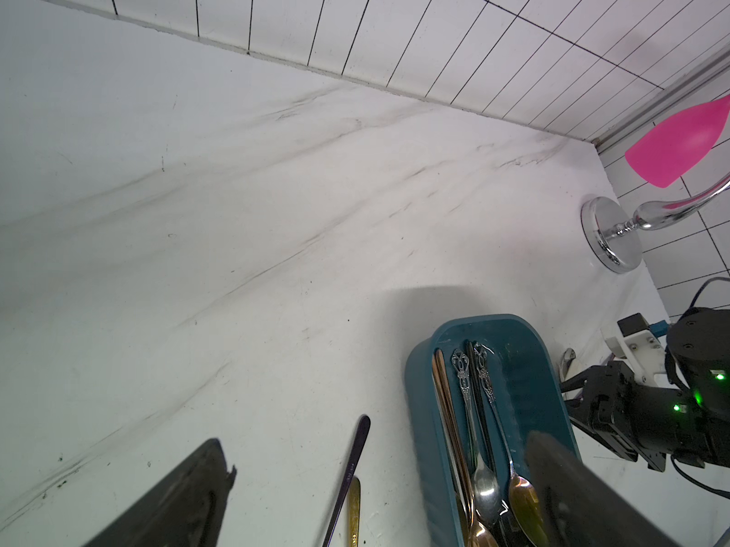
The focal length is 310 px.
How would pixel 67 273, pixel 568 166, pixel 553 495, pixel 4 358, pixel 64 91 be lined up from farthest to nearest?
pixel 568 166 → pixel 64 91 → pixel 67 273 → pixel 4 358 → pixel 553 495

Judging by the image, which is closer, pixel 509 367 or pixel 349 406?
pixel 349 406

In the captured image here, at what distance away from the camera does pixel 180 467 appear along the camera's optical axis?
75 mm

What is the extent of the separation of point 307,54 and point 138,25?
0.177 meters

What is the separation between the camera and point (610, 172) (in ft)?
2.284

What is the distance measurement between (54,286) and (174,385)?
11.1 centimetres

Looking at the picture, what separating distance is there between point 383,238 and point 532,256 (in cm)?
26.7

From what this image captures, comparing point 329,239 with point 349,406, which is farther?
point 329,239

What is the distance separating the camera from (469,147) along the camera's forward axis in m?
0.505

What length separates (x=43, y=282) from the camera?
9.18 inches

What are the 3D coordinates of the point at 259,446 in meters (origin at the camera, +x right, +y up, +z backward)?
(-0.087, -0.135, -0.256)

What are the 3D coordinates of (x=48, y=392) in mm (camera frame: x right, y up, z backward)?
(-219, -77, -216)

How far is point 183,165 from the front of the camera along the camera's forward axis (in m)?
0.303

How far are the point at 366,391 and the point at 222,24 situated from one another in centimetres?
39.6

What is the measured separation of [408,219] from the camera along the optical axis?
1.314 feet

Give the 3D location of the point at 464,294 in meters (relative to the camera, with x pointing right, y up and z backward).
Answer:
(0.132, -0.026, -0.402)

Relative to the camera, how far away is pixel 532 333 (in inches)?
13.14

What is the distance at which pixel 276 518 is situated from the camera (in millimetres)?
245

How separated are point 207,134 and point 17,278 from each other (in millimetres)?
191

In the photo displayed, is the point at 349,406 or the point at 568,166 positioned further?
the point at 568,166

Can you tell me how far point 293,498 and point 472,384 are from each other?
0.715ft

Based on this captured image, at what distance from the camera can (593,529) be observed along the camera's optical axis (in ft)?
0.215

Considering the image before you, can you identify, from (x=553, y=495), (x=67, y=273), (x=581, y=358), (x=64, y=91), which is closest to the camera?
(x=553, y=495)
